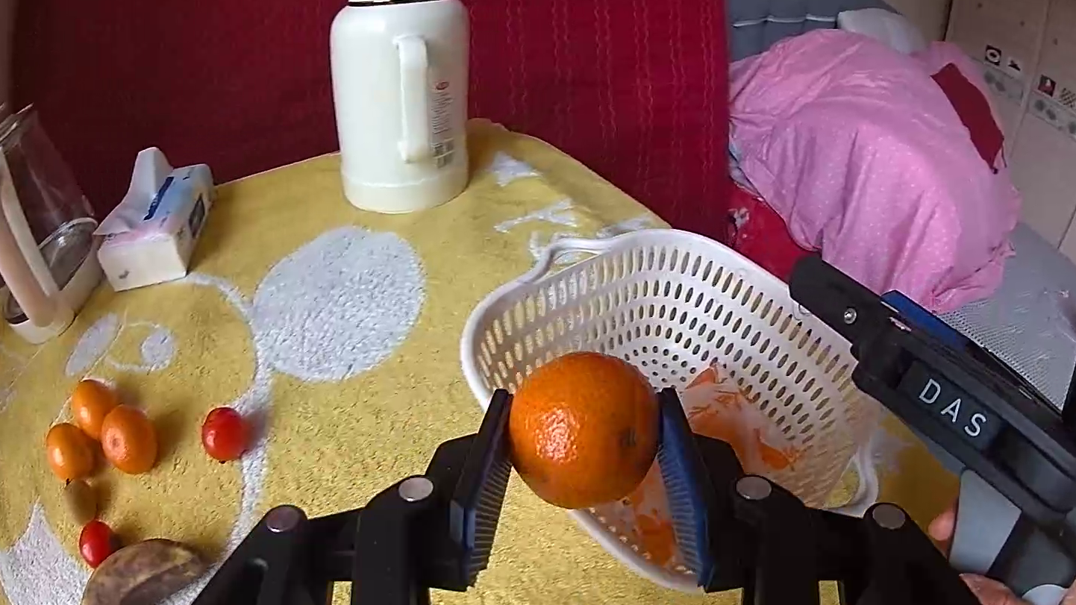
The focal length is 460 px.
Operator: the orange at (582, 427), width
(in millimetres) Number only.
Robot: 35
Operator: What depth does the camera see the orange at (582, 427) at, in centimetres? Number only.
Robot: 9.4
